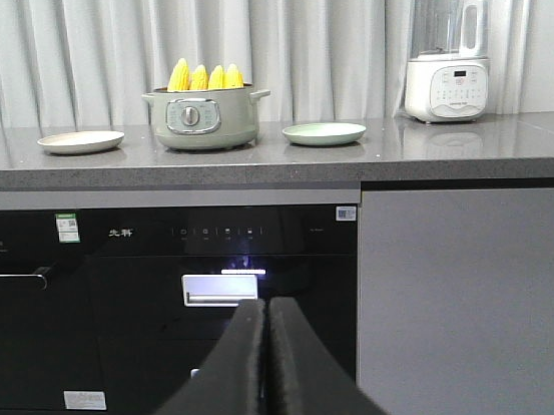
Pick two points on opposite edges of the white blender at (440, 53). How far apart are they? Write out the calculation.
True span ~ 21.6 cm
Endpoints: (410, 53), (485, 54)
Span in pixels = sqrt((485 - 410)**2 + (54 - 53)**2) = 75 px
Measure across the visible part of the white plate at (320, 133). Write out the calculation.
True span ~ 17.7 cm
Endpoints: (284, 133), (363, 133)
Span in pixels = 363 - 284 = 79 px
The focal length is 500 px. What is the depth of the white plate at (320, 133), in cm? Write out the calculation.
Distance = focal length * true span / span in pixels = 500 * 17.7 / 79 = 112.0 cm
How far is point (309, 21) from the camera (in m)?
1.488
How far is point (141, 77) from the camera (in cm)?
158.6
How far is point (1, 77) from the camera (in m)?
1.619
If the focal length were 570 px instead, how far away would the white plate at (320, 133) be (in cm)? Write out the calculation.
Distance = focal length * true span / span in pixels = 570 * 17.7 / 79 = 127.7 cm
